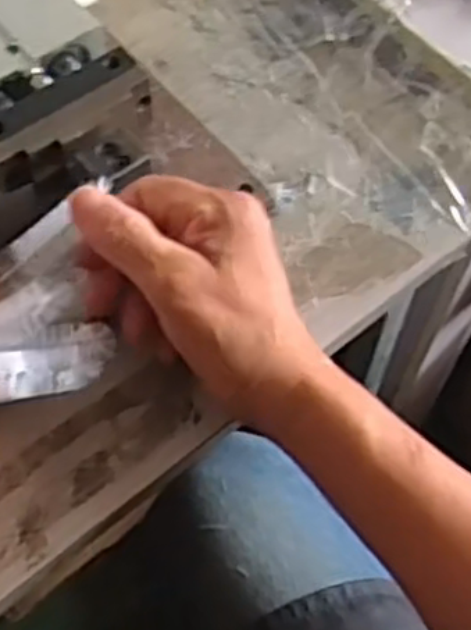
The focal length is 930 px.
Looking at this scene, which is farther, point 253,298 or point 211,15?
point 211,15

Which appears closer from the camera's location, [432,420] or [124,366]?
[124,366]

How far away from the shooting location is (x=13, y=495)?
441 mm

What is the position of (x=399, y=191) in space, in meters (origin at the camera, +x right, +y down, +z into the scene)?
(0.093, -0.070, 0.519)

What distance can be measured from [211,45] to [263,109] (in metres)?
0.06

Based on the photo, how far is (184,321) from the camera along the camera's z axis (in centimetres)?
39.9

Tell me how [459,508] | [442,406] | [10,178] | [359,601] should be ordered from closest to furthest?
[459,508], [10,178], [359,601], [442,406]

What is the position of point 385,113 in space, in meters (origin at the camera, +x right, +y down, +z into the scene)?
(0.089, -0.120, 0.542)

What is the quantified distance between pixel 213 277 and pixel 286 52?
22.8 centimetres

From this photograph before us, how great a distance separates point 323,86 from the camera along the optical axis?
1.819 ft

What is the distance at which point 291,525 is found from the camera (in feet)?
1.85

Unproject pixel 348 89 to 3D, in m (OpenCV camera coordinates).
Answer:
(0.068, -0.136, 0.552)

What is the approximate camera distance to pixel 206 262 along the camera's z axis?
1.302 ft

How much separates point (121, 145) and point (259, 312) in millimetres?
127

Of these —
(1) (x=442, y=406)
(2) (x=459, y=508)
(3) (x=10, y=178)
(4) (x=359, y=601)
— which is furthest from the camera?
(1) (x=442, y=406)

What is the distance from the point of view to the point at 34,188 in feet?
1.59

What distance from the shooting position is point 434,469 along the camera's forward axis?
39.6cm

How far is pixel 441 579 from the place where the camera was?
398 mm

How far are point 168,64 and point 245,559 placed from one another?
0.30 meters

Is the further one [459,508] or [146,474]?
[146,474]

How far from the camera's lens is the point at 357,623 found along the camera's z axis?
0.53m

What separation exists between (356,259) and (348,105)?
0.353ft

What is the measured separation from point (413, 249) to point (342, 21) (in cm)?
16.4
